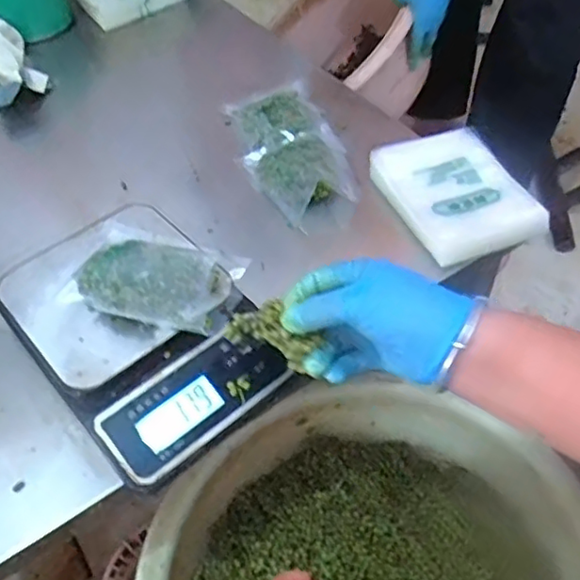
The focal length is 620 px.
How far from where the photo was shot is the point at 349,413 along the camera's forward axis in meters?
0.63

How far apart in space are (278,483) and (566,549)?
26.3 centimetres

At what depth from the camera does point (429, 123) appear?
1.27 metres

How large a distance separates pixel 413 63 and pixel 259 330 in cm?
69.9

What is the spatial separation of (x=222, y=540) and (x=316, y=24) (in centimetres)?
93.4

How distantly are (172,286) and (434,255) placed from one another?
0.750 ft

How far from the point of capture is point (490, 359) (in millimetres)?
351

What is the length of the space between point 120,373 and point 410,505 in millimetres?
322

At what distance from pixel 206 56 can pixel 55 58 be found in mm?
204

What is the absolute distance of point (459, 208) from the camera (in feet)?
1.85

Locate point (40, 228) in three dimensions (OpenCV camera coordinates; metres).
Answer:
(-0.243, -0.060, 0.602)

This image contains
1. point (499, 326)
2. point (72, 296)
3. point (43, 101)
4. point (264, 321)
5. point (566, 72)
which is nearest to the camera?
point (499, 326)

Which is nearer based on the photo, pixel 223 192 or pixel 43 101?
pixel 223 192

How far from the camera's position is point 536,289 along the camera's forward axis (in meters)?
1.08

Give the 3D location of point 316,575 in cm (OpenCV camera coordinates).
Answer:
(2.2, 23.9, 51.8)

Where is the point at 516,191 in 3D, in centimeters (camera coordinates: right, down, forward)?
(20.6, -8.9, 56.1)

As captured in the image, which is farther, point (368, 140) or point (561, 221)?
point (561, 221)

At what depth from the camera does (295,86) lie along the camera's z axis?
0.69 m

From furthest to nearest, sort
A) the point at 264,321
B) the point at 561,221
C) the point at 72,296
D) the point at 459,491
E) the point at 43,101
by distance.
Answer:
the point at 561,221 → the point at 43,101 → the point at 459,491 → the point at 72,296 → the point at 264,321

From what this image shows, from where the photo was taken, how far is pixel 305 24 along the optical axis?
115.8cm

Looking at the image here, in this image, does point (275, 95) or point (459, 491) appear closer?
point (459, 491)

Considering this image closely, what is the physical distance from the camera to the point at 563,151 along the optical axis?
1.29m

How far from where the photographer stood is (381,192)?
0.59 metres
